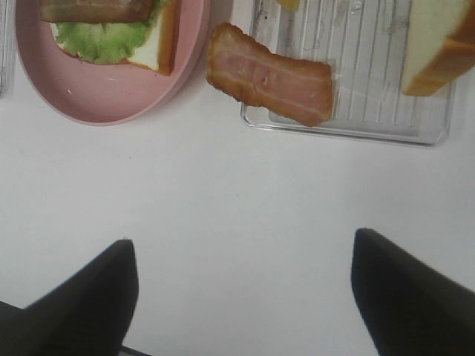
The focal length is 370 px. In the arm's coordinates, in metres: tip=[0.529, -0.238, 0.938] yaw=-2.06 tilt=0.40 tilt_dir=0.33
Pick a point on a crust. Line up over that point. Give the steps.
Crust: pixel (454, 61)
Spot straight below the gripper: (309, 190)
Offset right in the picture ≈ 0.078 m
Offset up in the picture ≈ 0.086 m
Picture right, in the arm's axes = (cos(yaw), sin(yaw)) = (cos(-2.06), sin(-2.06)) = (-0.470, -0.883)
Picture up, in the arm's axes = (-sin(yaw), cos(yaw)) = (0.883, -0.470)
Move = offset right × picture right + offset up × picture up = 0.078 × (-0.470, -0.883) + 0.086 × (0.883, -0.470) = (0.039, -0.109) m
New position = tip + move = (0.529, -0.238) + (0.039, -0.109) = (0.568, -0.347) m
Distance to move = √(0.039² + (-0.109)²) = 0.116 m
Already lined up (within 0.02 m)? 0.116 ≥ 0.02, so no
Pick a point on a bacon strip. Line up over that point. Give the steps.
Bacon strip: pixel (294, 88)
Spot straight below the gripper: (309, 190)
Offset right in the picture ≈ -0.013 m
Offset up in the picture ≈ 0.082 m
Picture right, in the arm's axes = (cos(yaw), sin(yaw)) = (cos(-2.06), sin(-2.06)) = (-0.470, -0.883)
Picture up, in the arm's axes = (-sin(yaw), cos(yaw)) = (0.883, -0.470)
Move = offset right × picture right + offset up × picture up = -0.013 × (-0.470, -0.883) + 0.082 × (0.883, -0.470) = (0.079, -0.027) m
New position = tip + move = (0.529, -0.238) + (0.079, -0.027) = (0.608, -0.265) m
Distance to move = √(0.079² + (-0.027)²) = 0.083 m
Already lined up (within 0.02 m)? 0.083 ≥ 0.02, so no
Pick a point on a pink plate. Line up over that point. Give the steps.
Pink plate: pixel (93, 94)
Spot straight below the gripper: (309, 190)
Offset right in the picture ≈ -0.214 m
Offset up in the picture ≈ 0.083 m
Picture right, in the arm's axes = (cos(yaw), sin(yaw)) = (cos(-2.06), sin(-2.06)) = (-0.470, -0.883)
Picture up, in the arm's axes = (-sin(yaw), cos(yaw)) = (0.883, -0.470)
Move = offset right × picture right + offset up × picture up = -0.214 × (-0.470, -0.883) + 0.083 × (0.883, -0.470) = (0.174, 0.150) m
New position = tip + move = (0.529, -0.238) + (0.174, 0.150) = (0.703, -0.088) m
Distance to move = √(0.174² + 0.150²) = 0.230 m
Already lined up (within 0.02 m)? 0.230 ≥ 0.02, so no
